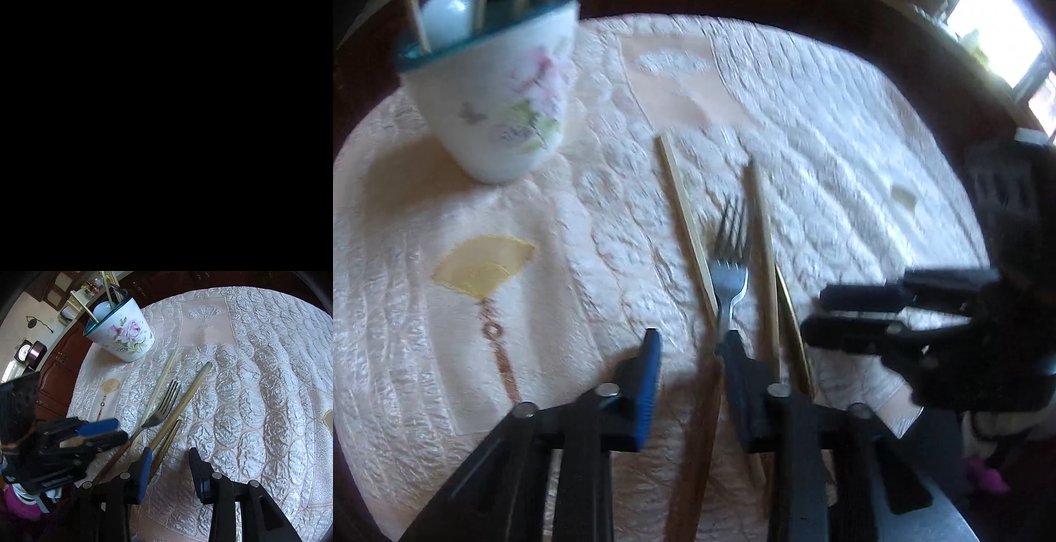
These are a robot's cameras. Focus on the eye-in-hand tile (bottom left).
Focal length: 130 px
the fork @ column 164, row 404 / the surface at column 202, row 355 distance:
89 millimeters
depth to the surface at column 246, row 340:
136 millimeters
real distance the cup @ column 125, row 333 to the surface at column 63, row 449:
198 millimeters
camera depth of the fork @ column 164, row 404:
162 millimeters
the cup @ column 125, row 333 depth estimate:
177 millimeters
